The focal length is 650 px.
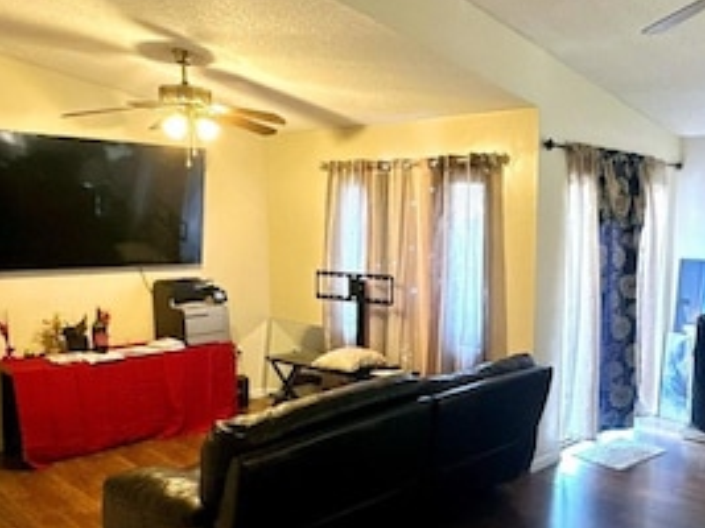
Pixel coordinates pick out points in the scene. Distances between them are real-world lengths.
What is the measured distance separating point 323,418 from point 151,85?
340 cm

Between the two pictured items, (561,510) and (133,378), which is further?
(133,378)

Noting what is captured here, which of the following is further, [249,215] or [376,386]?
[249,215]

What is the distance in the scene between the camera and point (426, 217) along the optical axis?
4732mm

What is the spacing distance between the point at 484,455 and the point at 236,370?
2.82m

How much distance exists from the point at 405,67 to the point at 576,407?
2590 mm

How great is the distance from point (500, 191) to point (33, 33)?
280cm

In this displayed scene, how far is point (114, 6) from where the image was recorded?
3607 millimetres

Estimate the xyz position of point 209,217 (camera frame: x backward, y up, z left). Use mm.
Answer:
(-6022, 355, 1098)

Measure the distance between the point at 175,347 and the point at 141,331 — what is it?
0.54 meters

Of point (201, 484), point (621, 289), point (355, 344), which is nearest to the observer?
point (201, 484)

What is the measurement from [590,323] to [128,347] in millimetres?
3371

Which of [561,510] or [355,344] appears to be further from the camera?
[355,344]

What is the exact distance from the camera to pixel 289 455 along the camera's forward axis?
249 cm

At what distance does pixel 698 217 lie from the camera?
4994mm

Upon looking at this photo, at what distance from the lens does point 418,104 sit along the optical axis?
14.3 feet

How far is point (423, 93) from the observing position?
160 inches

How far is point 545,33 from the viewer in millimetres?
3595

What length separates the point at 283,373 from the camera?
6012 millimetres

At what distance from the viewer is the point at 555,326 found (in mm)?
4188

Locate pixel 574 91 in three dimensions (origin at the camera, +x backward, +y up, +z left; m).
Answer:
(-4.13, 1.12, -1.47)

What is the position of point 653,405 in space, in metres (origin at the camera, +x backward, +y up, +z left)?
(-4.93, -1.17, -2.51)

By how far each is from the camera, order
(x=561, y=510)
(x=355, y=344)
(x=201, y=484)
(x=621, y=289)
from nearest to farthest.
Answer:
(x=201, y=484)
(x=561, y=510)
(x=621, y=289)
(x=355, y=344)
